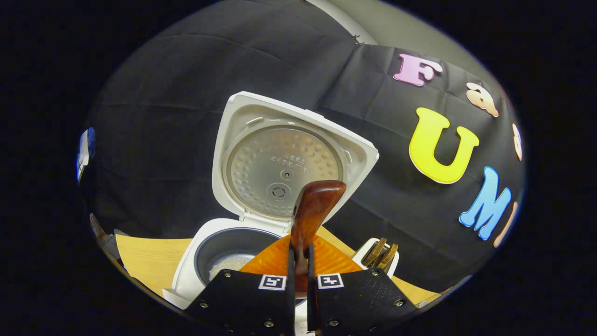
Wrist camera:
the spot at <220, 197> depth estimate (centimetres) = 23.0
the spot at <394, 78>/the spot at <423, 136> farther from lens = spot at <394, 78>
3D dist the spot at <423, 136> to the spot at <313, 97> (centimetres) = 75.0
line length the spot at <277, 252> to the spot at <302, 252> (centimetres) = 2.0
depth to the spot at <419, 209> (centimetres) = 50.4
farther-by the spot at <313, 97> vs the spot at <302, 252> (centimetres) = 81.7
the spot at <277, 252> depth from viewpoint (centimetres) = 10.1
